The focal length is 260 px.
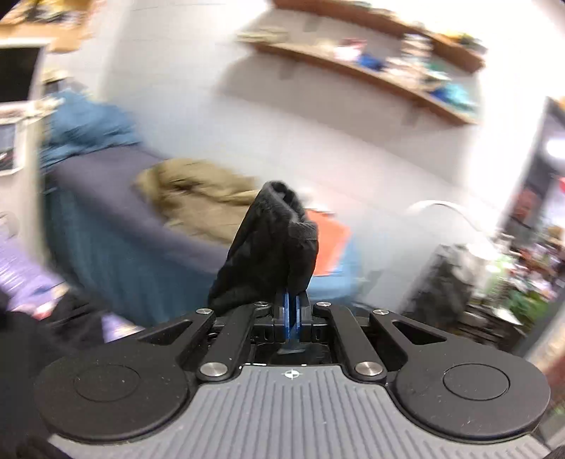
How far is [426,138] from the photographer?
109.6 cm

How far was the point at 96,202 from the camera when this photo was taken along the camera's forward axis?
2.913ft

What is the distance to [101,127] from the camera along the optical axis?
3.806 feet

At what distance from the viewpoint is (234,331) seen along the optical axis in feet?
0.250

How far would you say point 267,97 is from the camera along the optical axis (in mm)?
1262

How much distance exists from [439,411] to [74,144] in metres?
1.633

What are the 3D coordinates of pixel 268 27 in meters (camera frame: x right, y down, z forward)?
(-0.104, -0.981, 1.028)

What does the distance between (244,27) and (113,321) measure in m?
1.516

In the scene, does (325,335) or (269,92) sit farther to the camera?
(269,92)

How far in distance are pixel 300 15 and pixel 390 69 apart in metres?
0.599

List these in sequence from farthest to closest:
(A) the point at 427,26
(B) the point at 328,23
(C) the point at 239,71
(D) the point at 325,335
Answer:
(C) the point at 239,71, (B) the point at 328,23, (A) the point at 427,26, (D) the point at 325,335

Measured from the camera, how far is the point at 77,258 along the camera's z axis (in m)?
1.027

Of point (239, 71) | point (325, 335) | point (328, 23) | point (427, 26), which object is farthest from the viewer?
point (239, 71)

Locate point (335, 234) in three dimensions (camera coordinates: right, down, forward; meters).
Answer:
(0.184, 0.029, 1.062)

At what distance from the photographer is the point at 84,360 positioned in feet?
0.152

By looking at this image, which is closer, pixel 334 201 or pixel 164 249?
pixel 164 249

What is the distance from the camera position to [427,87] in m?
0.915

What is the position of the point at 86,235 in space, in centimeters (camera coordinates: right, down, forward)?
(-94.4, 3.9, 96.2)

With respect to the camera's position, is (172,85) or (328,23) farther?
(172,85)

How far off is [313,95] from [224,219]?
786mm

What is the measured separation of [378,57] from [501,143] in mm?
762

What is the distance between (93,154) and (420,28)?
179.0 cm

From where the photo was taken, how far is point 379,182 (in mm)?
1230
